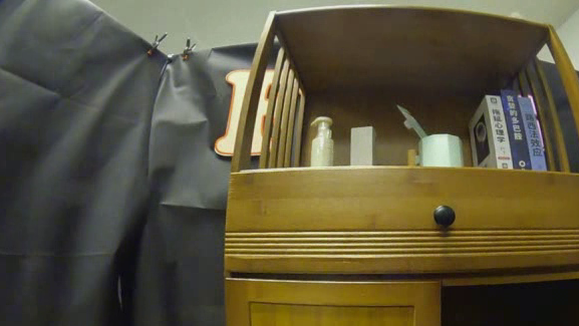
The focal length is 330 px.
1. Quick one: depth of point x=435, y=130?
76.3 cm
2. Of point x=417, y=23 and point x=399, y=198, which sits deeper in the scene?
point x=417, y=23
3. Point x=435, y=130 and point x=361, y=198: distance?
50.5 cm
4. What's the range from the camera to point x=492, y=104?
58.3 cm
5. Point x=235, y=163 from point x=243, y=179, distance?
5.5 cm
